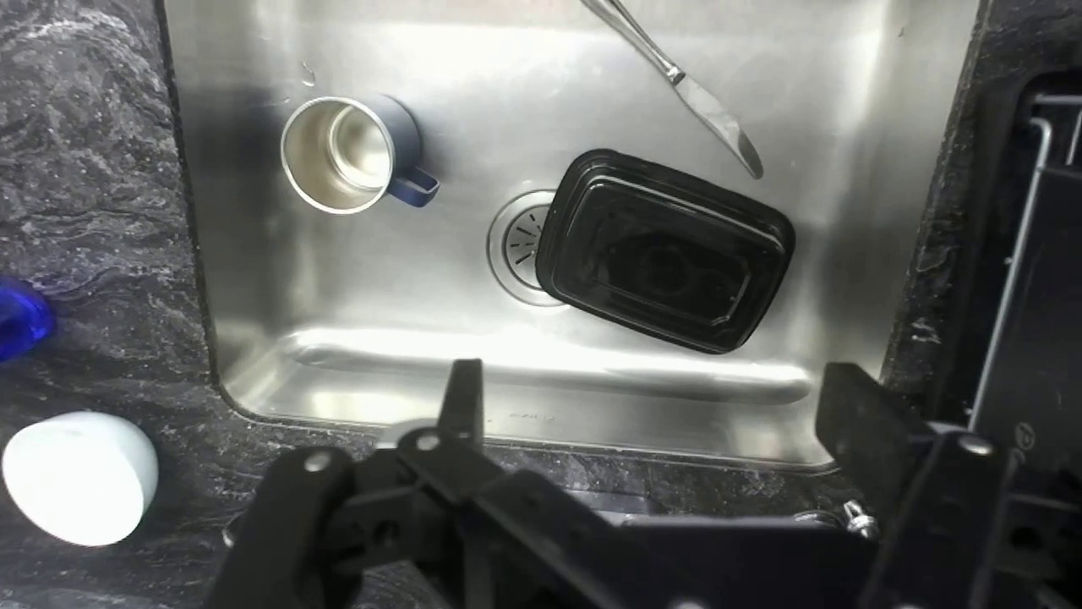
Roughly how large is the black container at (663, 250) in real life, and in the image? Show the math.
Actual span ≈ 21.4 cm
Edges: (549, 209), (773, 295)
Span in the image = √((773 − 549)² + (295 − 209)²) = 240 px
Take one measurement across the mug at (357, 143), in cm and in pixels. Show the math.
Actual span ≈ 9.6 cm
Edges: (353, 99), (363, 209)
Span in the image = √((363 − 353)² + (209 − 99)²) = 110 px
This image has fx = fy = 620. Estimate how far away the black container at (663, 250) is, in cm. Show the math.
Distance = focal length × actual span ÷ span in the image = 620 × 21.4 ÷ 240 = 55.3 cm
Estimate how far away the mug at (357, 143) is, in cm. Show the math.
Distance = focal length × actual span ÷ span in the image = 620 × 9.6 ÷ 110 = 54.1 cm
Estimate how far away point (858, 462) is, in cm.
14.2
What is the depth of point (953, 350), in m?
0.420
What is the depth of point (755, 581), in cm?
8.4
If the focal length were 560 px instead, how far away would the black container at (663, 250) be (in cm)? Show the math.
Distance = focal length × actual span ÷ span in the image = 560 × 21.4 ÷ 240 = 49.9 cm
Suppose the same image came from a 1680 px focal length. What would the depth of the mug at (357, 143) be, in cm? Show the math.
Distance = focal length × actual span ÷ span in the image = 1680 × 9.6 ÷ 110 = 146.6 cm
